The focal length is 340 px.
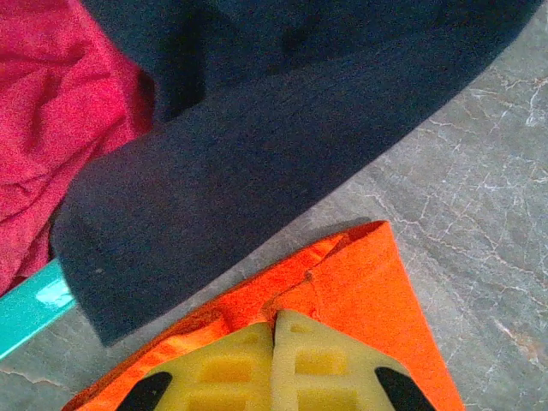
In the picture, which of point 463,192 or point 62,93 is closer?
point 62,93

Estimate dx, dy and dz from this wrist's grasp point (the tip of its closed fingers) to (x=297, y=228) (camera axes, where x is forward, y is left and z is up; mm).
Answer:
(95, -14, 23)

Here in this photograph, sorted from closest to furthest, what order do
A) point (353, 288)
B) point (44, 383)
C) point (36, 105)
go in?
point (36, 105)
point (353, 288)
point (44, 383)

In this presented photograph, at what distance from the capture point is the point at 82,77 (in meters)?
0.140

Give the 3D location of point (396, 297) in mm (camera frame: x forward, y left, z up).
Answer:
(180, -68, -49)

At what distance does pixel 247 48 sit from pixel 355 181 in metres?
0.090

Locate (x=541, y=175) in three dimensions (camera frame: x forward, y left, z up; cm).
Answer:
(18.3, -14.9, 1.7)

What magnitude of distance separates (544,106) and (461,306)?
118 millimetres

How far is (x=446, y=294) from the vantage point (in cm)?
18.6

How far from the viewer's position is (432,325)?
0.187 meters

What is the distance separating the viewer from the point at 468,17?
0.176 metres

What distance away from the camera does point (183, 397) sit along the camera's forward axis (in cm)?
5.7

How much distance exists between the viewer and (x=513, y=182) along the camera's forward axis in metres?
0.183

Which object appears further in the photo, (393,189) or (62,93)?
(393,189)

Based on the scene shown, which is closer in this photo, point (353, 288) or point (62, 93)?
point (62, 93)

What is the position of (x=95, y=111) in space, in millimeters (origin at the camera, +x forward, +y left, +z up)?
(141, 73, 40)

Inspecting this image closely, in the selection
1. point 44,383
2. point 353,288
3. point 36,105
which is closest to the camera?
point 36,105

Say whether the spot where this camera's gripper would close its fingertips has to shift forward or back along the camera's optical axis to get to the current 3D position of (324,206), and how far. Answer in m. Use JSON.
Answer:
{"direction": "forward", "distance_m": 0.094}

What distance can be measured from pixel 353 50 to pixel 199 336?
0.174m

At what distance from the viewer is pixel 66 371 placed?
0.643ft

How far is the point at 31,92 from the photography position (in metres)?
0.134

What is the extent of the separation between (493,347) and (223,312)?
0.497 ft

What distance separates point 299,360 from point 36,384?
206 mm

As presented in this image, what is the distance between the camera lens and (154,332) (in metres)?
0.193

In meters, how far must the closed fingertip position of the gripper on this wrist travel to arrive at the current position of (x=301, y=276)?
0.092

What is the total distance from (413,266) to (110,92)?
174mm

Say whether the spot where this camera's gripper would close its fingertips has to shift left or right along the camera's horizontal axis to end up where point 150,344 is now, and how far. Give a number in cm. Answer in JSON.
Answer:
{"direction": "left", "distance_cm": 6.9}
